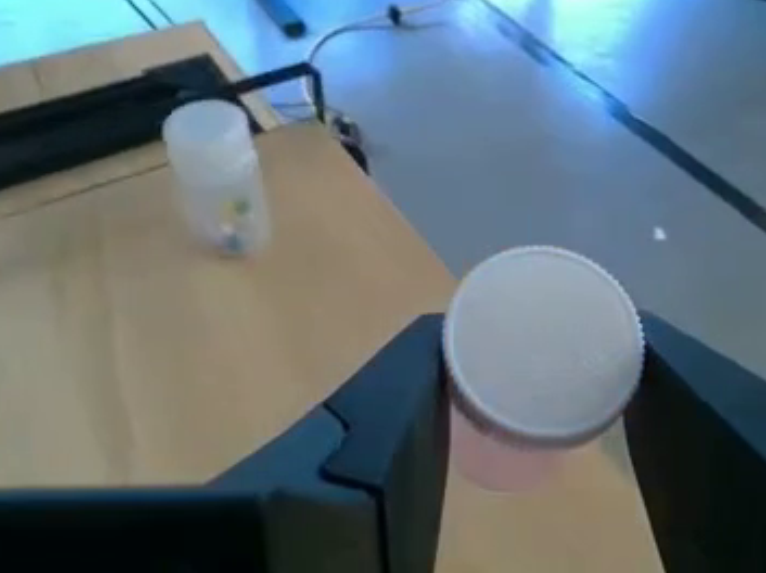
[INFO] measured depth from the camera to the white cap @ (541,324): 9 centimeters
